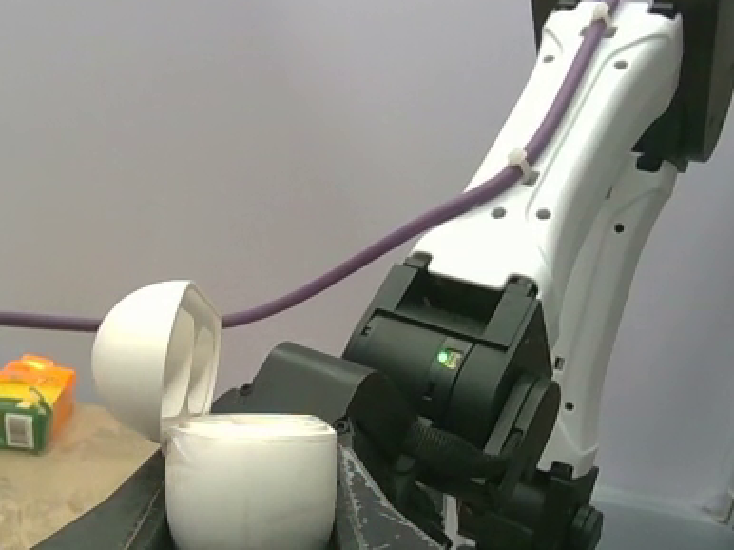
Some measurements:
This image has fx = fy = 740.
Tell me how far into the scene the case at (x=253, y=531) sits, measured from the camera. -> Seen from the camera, the case at (x=253, y=531) lies at a depth of 0.092 m.
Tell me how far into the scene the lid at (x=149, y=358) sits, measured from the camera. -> Seen from the camera, the lid at (x=149, y=358) lies at a depth of 0.097 m.
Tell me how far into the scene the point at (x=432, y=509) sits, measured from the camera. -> Seen from the camera, the point at (x=432, y=509) lies at a depth of 0.271 m.
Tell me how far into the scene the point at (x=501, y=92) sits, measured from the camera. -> Seen from the camera, the point at (x=501, y=92) lies at a depth of 0.741 m.
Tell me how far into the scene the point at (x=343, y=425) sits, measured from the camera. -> Seen from the camera, the point at (x=343, y=425) lies at a depth of 0.213 m.
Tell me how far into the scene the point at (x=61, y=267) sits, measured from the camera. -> Seen from the camera, the point at (x=61, y=267) lies at a depth of 0.834 m.
